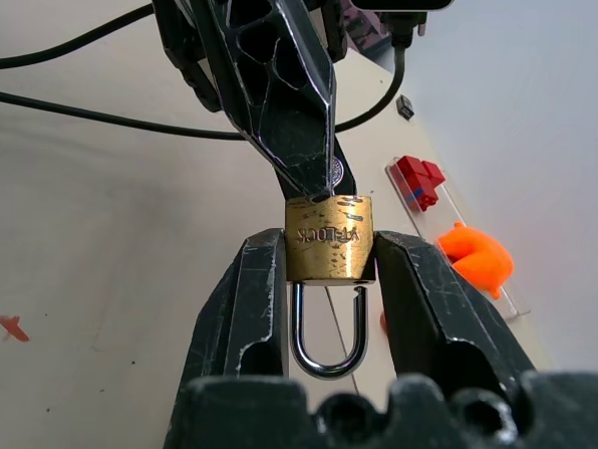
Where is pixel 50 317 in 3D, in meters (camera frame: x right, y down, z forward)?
(-0.123, 0.046, 0.197)

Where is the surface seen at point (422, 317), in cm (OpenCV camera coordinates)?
(2.1, 1.6, 6.9)

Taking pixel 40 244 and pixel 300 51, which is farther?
pixel 40 244

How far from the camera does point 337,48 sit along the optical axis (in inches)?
6.72

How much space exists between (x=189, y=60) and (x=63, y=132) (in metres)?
0.173

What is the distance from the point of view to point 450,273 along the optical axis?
0.249 ft

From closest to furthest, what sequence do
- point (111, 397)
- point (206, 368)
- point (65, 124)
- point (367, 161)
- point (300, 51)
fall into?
point (206, 368) < point (300, 51) < point (111, 397) < point (65, 124) < point (367, 161)

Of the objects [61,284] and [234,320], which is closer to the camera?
[234,320]

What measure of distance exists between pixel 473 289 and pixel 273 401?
0.133ft

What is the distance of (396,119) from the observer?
2.332 ft

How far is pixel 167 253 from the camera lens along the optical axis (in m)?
0.259

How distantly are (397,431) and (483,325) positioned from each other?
0.078ft

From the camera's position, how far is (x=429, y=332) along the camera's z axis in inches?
2.60

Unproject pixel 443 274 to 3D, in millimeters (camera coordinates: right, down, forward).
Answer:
(28, 10, 76)

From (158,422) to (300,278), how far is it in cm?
15.1

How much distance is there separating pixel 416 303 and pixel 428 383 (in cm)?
1.5

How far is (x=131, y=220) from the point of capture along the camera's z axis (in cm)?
25.6

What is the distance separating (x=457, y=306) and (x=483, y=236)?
1.694 ft

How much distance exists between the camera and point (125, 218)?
0.833 ft

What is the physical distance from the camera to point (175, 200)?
285 millimetres

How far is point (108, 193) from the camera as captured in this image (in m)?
0.256

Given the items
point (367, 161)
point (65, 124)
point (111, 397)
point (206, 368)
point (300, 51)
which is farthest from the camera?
point (367, 161)

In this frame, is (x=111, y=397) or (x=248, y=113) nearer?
(x=248, y=113)
